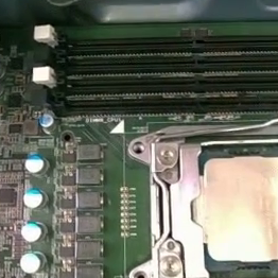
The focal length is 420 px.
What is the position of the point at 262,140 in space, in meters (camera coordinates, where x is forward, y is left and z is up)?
(0.183, -0.054, -0.001)

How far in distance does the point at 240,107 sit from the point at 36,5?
10.4 cm

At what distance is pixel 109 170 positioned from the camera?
187 millimetres

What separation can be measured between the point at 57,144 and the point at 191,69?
0.230ft

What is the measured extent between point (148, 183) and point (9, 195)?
0.06m

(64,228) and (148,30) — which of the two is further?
(148,30)

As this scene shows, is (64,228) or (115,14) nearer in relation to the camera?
(64,228)

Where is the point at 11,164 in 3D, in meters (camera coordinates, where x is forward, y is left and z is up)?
(0.188, 0.057, -0.012)

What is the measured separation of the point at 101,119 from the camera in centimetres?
19.3

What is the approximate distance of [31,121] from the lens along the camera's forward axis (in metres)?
0.19

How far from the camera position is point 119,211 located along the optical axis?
0.597ft

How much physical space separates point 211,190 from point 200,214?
0.01 meters

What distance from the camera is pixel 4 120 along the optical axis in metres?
0.19

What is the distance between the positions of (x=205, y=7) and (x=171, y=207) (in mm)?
94

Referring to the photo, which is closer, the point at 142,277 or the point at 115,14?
the point at 142,277

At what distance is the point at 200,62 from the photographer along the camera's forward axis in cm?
19.6

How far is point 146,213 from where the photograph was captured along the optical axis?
0.594 feet

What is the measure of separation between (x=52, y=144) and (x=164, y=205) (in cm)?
5.7

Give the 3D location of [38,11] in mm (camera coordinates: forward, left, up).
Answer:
(197, 47, 59)

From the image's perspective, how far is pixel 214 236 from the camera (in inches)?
6.76

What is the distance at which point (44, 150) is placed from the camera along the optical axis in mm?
190
